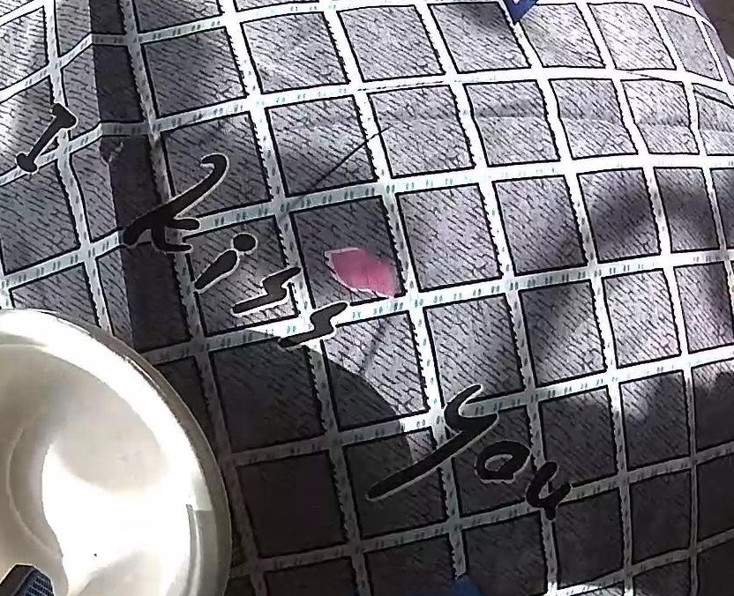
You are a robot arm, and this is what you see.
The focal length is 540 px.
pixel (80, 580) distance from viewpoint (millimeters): 158
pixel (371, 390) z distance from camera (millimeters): 188
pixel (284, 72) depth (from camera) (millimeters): 192
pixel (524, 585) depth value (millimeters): 190
